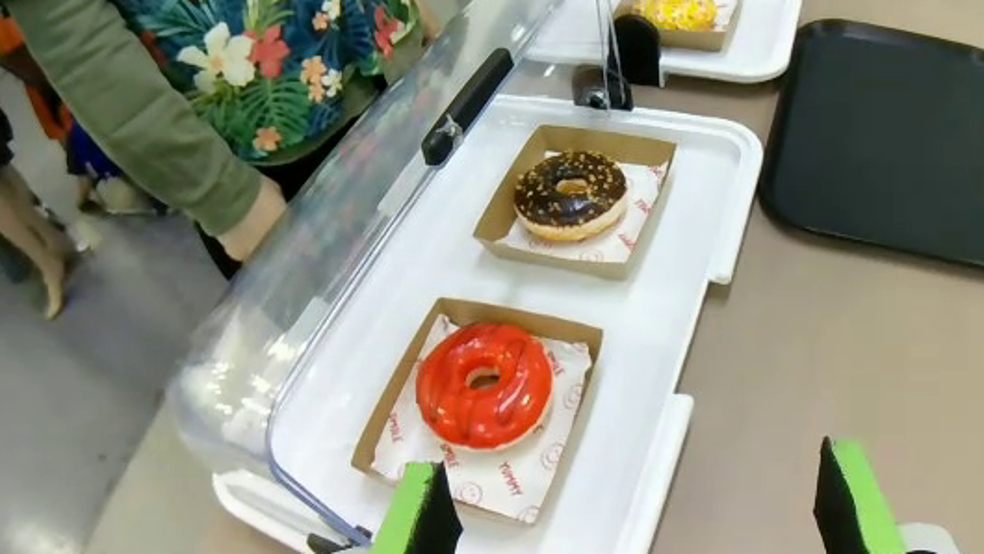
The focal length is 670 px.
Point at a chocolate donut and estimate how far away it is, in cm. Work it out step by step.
Pixel: (572, 194)
Edge pixels: (519, 212), (626, 181)
Size in the image = √((626 - 519)² + (212 - 181)²) = 111 px
True size ≈ 9.2 cm
Distance = focal length · true size / size in the image = 670 · 9.2 / 111 = 55.5 cm
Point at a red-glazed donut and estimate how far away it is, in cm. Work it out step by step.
Pixel: (491, 417)
Edge pixels: (416, 386), (550, 386)
Size in the image = 550 - 416 = 134 px
True size ≈ 8.9 cm
Distance = focal length · true size / size in the image = 670 · 8.9 / 134 = 44.5 cm
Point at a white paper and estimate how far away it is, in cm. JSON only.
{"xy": [505, 482], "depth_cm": 41.9}
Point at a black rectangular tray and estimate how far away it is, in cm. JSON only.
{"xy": [899, 151], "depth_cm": 58.0}
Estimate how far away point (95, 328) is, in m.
1.64
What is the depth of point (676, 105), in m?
0.66
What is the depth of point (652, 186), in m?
0.58
